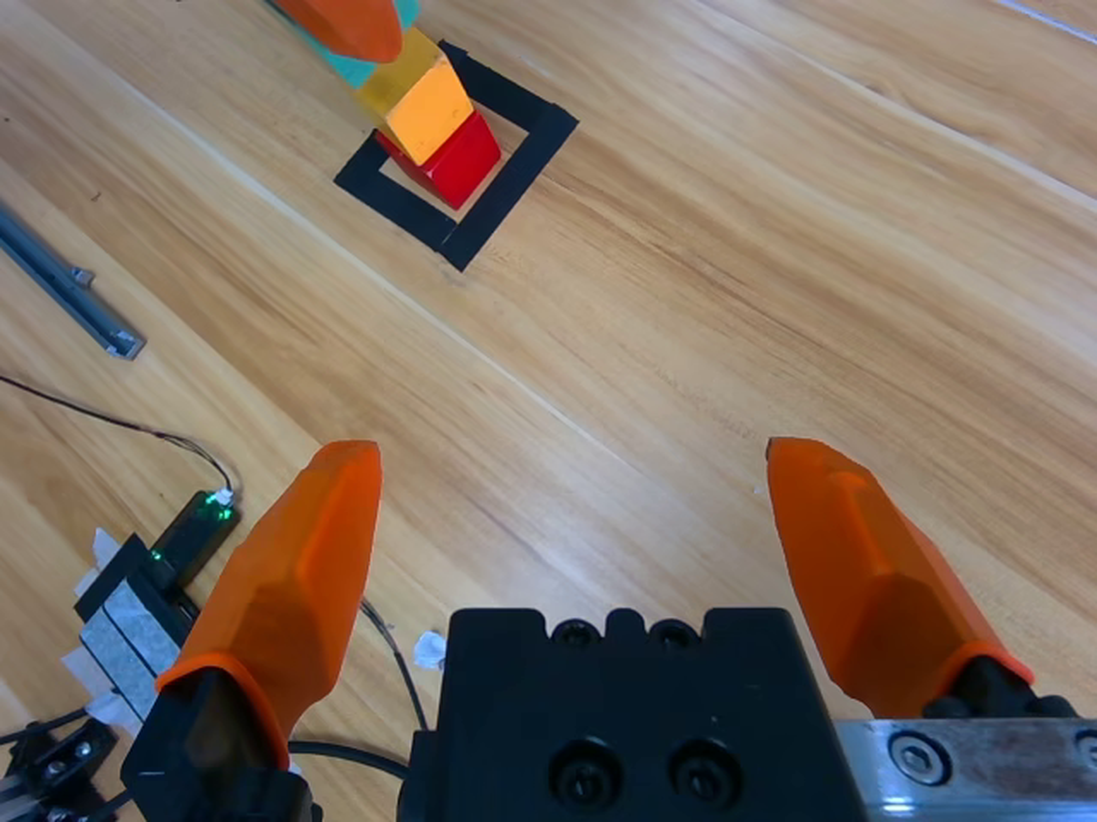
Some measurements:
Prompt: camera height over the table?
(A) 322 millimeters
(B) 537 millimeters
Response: A

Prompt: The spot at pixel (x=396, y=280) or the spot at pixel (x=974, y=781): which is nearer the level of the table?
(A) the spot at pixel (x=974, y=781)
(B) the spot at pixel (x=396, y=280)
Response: B

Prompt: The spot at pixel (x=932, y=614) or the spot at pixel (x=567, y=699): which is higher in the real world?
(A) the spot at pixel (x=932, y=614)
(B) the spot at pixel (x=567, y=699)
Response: B

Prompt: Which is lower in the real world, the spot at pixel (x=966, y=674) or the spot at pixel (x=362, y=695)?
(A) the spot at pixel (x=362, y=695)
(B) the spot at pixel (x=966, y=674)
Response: A

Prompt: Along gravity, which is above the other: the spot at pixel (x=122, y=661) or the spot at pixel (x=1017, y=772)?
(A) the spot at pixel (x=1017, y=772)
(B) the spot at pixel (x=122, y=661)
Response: A

